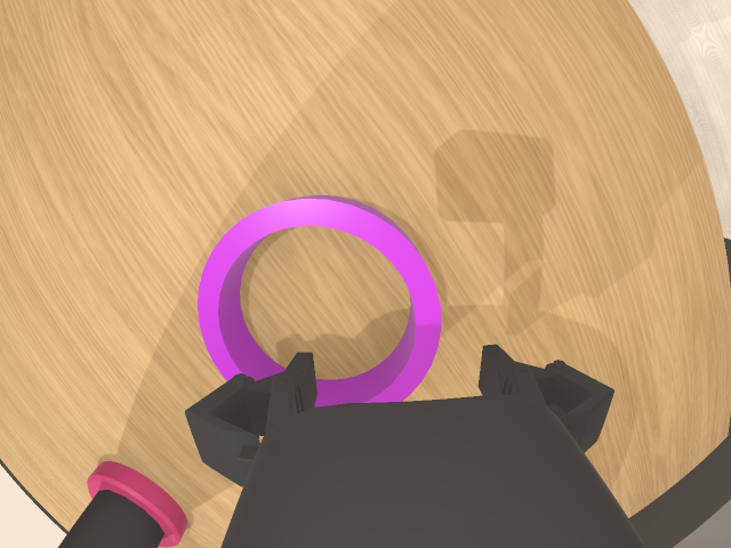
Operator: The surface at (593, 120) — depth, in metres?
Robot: 0.123 m
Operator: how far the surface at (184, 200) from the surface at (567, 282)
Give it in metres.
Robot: 0.178 m
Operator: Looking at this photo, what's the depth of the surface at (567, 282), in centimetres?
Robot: 14.4 cm
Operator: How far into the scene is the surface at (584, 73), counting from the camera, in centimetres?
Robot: 11.7 cm
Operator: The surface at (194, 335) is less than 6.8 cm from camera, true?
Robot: nope
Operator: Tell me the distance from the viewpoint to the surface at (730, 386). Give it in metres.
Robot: 0.162 m
